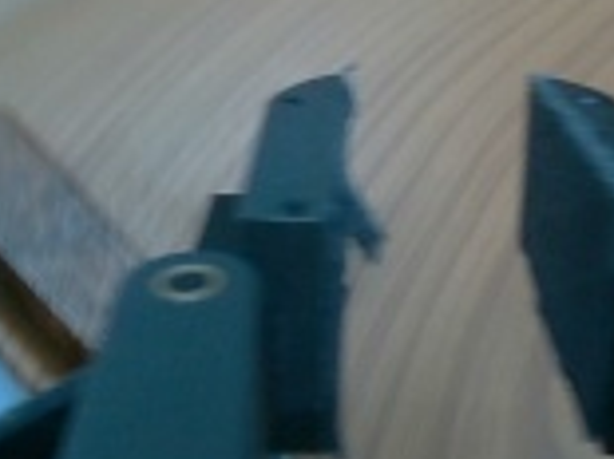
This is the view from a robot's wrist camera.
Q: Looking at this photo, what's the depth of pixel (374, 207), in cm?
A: 14.0 cm
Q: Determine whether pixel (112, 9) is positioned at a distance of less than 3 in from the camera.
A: no
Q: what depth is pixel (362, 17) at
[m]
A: 0.153 m
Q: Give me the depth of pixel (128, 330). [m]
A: 0.068 m
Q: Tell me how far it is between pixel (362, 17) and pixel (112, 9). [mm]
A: 44 mm
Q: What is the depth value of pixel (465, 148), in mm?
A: 147 mm
